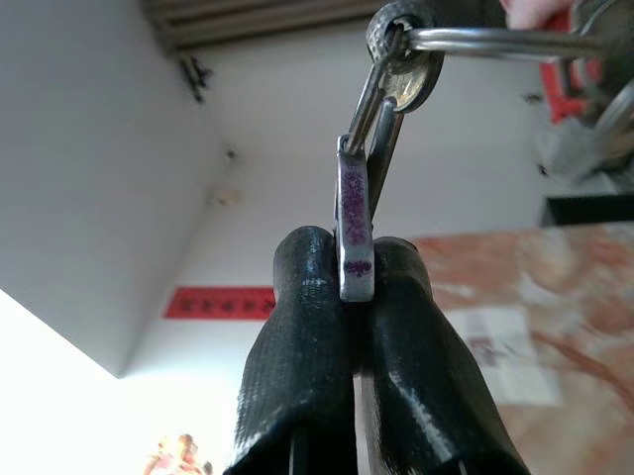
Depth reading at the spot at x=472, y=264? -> 47.9 centimeters
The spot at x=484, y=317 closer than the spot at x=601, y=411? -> no
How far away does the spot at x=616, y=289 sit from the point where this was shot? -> 40.9 centimeters
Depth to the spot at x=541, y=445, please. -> 32.9 centimeters
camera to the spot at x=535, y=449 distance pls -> 32.8 centimeters
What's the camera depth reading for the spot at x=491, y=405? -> 6.6 centimeters
